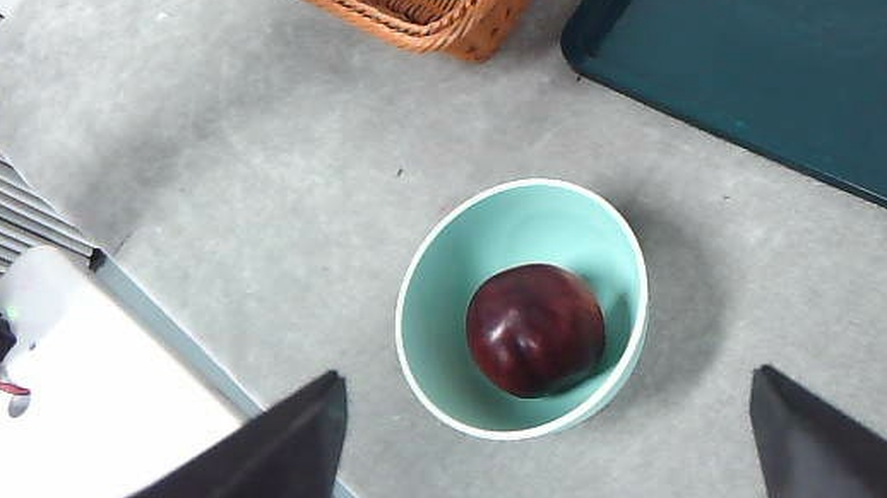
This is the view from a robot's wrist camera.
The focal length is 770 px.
Query: Is the tool center point of the end effector to the left of the bowl at (435,279)?
Result: no
Query: Would the plum at (535,329) be too far for the gripper if its fingertips can move just 11 centimeters?
Result: yes
Query: If the camera-carrying gripper advances 10 centimeters, do the fingertips travel past the point even with the bowl at (435,279)?
Result: no
